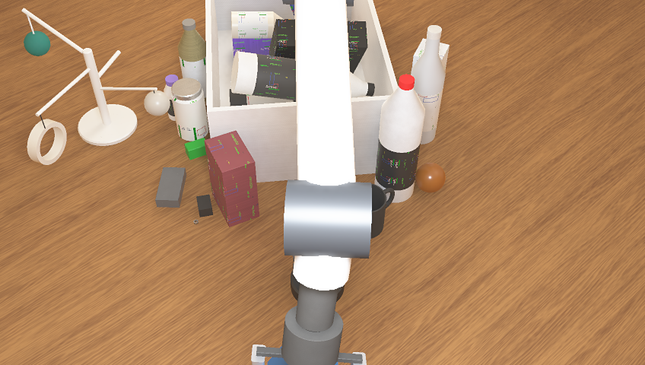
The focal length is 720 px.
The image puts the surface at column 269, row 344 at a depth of 1.35 m.
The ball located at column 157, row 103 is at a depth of 1.58 m.
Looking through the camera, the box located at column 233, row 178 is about 1.44 m away.
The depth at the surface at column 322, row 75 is 0.80 m.
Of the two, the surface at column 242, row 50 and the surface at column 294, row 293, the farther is the surface at column 242, row 50.
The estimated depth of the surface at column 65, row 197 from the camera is 1.59 m.
